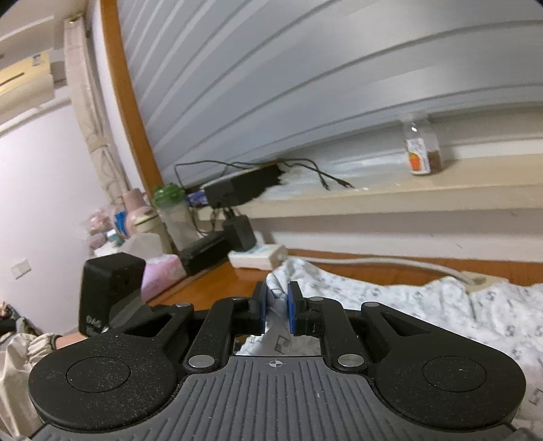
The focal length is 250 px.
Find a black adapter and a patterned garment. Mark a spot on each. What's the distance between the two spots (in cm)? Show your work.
Black adapter: pixel (238, 231), depth ~ 49.2 cm
Patterned garment: pixel (472, 314), depth ~ 18.0 cm
Gap across the image ~ 27.4 cm
Depth gap = 49.2 - 18.0 = 31.2 cm
Straight-line distance = sqrt(gap across the image**2 + depth gap**2) = sqrt(27.4**2 + 31.2**2) = 41.5 cm
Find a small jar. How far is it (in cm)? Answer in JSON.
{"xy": [421, 140], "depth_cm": 26.9}
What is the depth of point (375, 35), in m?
0.28
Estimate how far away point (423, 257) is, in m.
0.32
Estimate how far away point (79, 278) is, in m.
1.37
